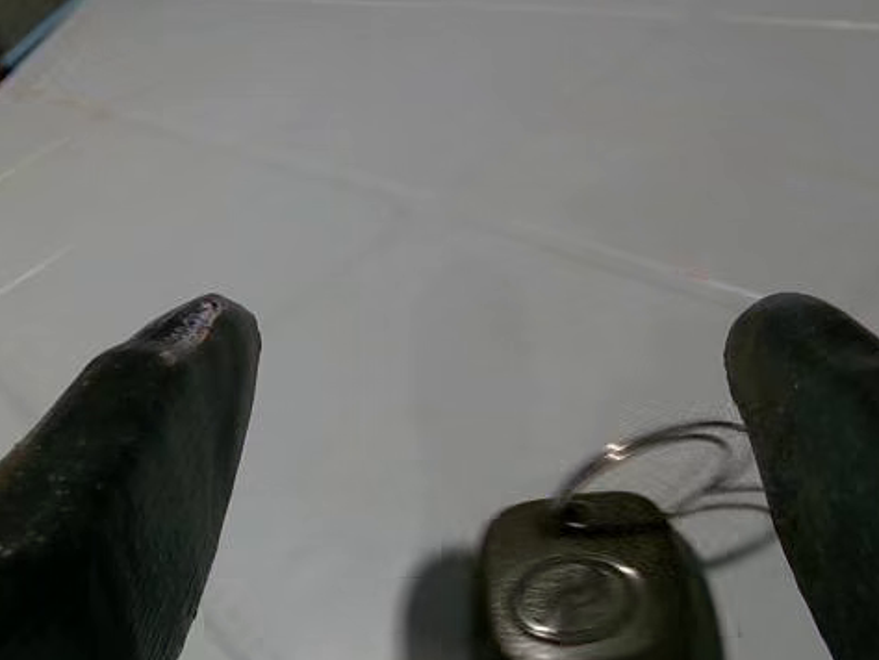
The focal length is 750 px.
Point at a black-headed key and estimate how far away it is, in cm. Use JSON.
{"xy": [599, 649], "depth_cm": 10.7}
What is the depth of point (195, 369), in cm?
8.0
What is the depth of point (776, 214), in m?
0.17
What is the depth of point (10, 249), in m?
0.30
